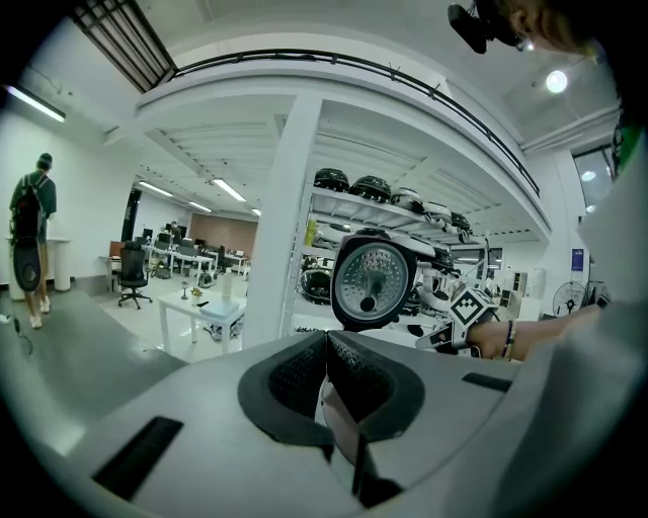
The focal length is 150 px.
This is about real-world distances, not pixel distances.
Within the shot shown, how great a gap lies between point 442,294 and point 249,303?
1.712 m

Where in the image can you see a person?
(46, 192)

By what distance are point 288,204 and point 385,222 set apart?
106.7 cm

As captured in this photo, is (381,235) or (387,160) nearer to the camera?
(381,235)

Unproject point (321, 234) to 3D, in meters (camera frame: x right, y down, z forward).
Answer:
(-0.011, -0.186, 1.129)

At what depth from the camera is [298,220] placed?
1015 mm

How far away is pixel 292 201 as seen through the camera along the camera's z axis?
0.902 metres

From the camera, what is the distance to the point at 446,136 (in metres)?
1.015

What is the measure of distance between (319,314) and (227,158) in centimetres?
310.3

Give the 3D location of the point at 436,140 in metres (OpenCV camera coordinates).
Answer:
(1.075, -1.126, 1.031)

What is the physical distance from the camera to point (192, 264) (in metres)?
4.352

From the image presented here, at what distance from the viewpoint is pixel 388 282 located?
444 mm

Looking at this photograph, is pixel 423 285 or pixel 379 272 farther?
pixel 423 285

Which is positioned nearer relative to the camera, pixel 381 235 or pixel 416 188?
pixel 381 235

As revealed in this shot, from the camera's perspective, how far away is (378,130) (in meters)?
1.149

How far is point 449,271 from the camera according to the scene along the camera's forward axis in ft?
3.735

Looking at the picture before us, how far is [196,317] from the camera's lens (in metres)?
1.058

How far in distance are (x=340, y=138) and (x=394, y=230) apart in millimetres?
1344
